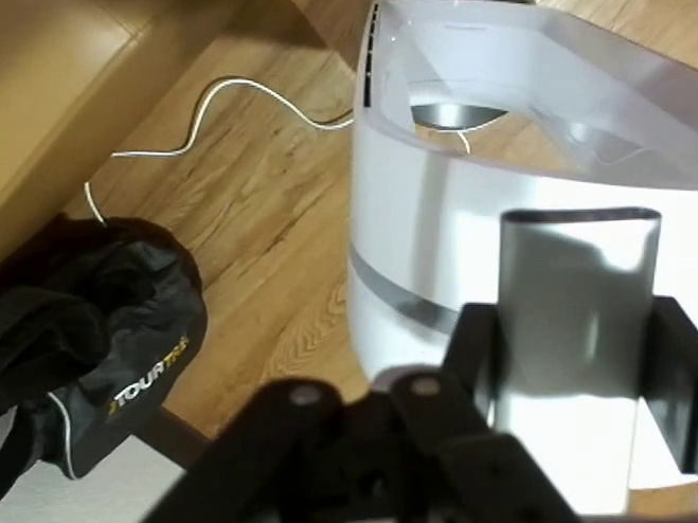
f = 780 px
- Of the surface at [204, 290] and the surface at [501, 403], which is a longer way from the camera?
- The surface at [204, 290].
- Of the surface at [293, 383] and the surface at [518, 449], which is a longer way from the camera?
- The surface at [293, 383].
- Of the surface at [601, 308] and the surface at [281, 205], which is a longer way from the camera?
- The surface at [281, 205].
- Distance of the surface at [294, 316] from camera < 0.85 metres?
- No.
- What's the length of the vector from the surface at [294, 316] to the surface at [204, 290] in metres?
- 0.162 metres.
